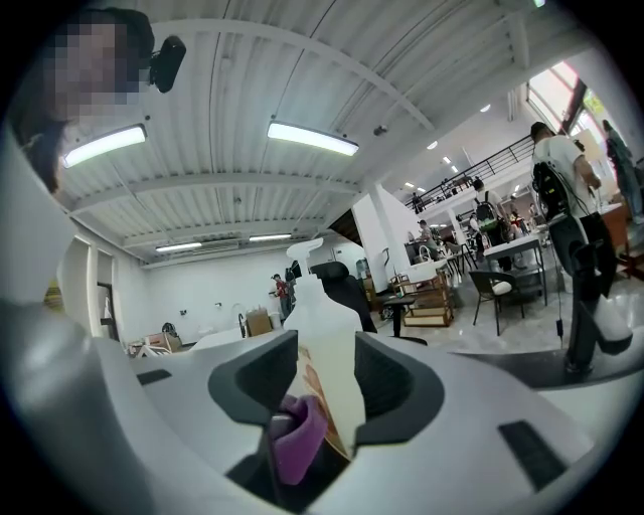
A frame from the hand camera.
point (450, 323) vs point (199, 274) farther:
point (199, 274)
point (375, 148) distance to camera (m):
2.27
viewer distance to point (310, 170) (m):
2.54
nearer of point (333, 167) and point (262, 232):
point (333, 167)
camera range to point (245, 286) (m):
4.37
